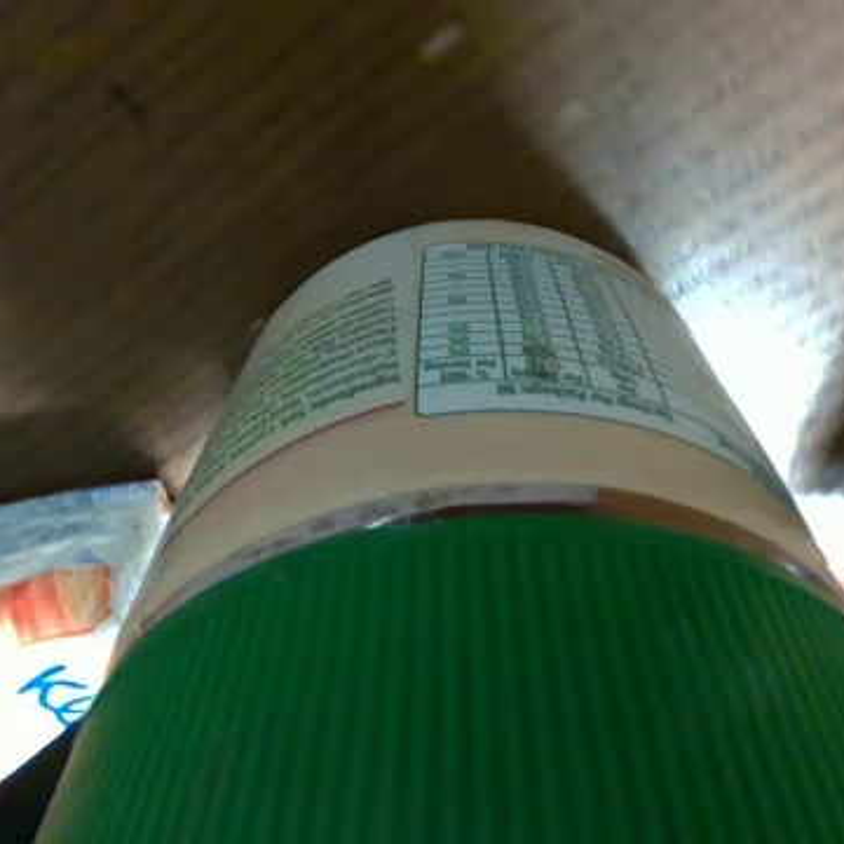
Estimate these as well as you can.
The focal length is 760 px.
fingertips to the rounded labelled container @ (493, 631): 0.054m.
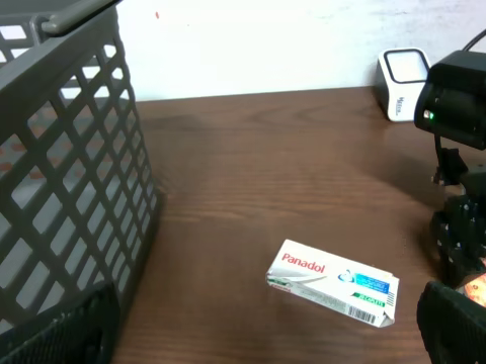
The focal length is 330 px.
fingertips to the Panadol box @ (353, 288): 0.258m.
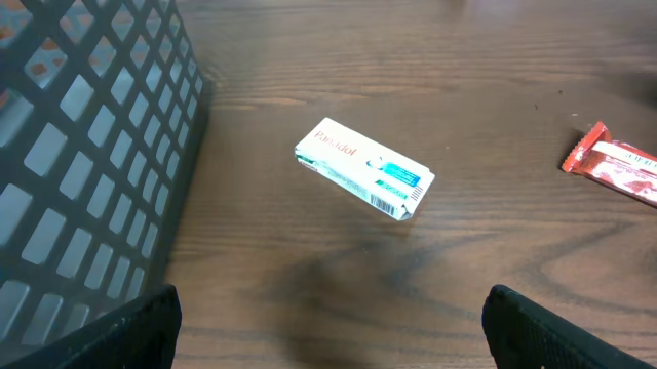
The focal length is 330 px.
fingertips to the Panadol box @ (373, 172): 0.217m.
